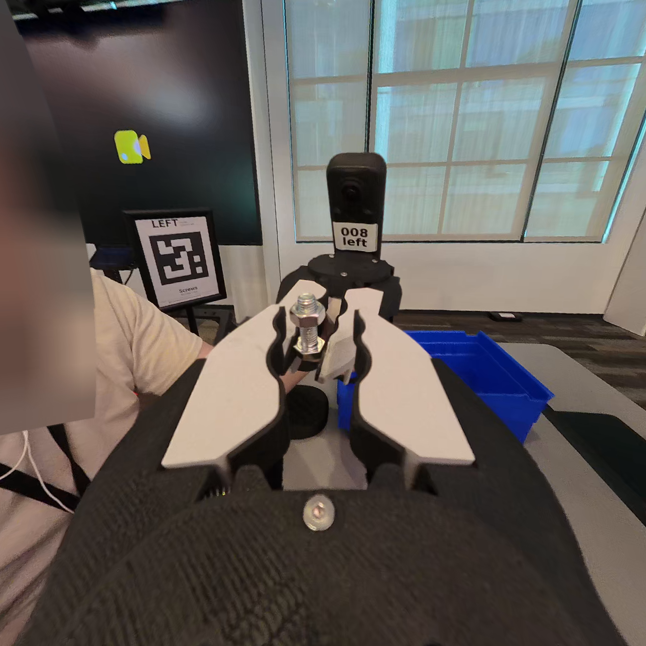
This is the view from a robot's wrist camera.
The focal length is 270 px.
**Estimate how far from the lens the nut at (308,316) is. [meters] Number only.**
0.14

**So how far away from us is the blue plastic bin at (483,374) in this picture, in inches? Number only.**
21

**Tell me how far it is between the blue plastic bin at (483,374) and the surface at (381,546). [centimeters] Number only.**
57

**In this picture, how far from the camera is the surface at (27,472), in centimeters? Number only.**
28

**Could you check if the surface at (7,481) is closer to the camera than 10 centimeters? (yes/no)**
No.

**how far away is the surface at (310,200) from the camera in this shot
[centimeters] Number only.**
276

